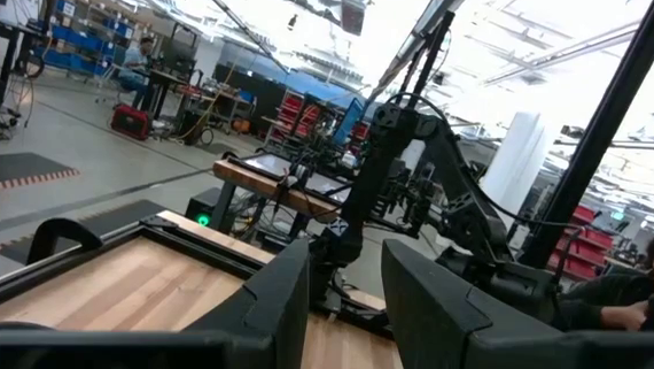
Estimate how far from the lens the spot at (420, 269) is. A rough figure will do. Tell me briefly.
About 8 cm from the camera.
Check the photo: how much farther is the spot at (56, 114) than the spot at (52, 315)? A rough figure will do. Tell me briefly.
414 cm behind.
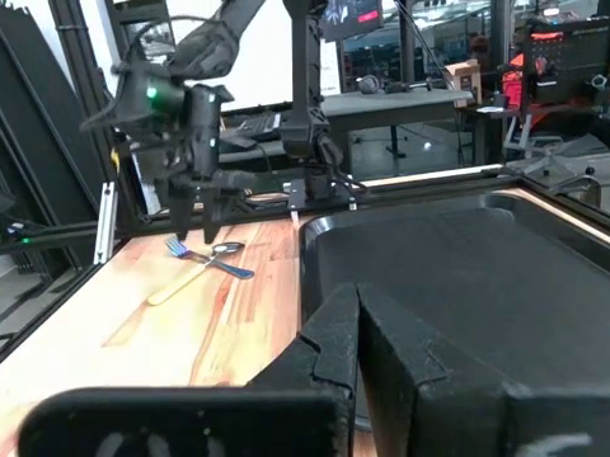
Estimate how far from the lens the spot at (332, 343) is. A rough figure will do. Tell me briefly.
About 7 cm from the camera.
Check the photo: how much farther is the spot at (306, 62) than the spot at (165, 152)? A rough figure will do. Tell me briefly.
17 cm behind.
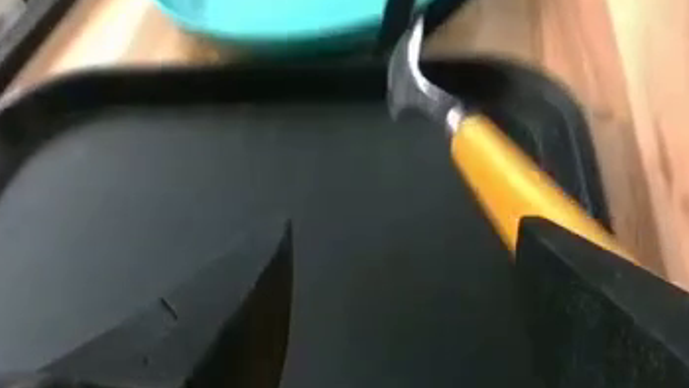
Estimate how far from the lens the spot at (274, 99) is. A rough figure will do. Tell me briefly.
About 39 cm from the camera.
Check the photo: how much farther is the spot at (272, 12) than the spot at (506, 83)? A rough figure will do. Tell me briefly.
11 cm behind.
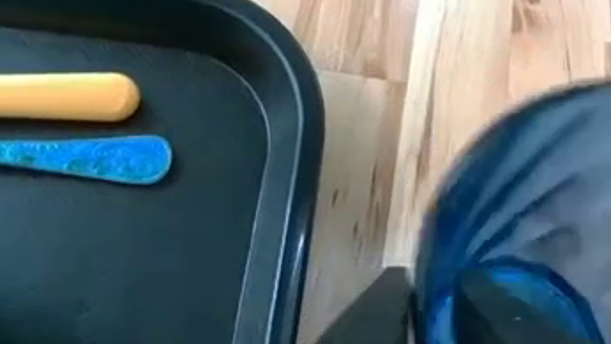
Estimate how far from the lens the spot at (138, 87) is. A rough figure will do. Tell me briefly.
About 25 cm from the camera.
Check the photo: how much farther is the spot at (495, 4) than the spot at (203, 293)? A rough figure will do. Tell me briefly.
6 cm behind.
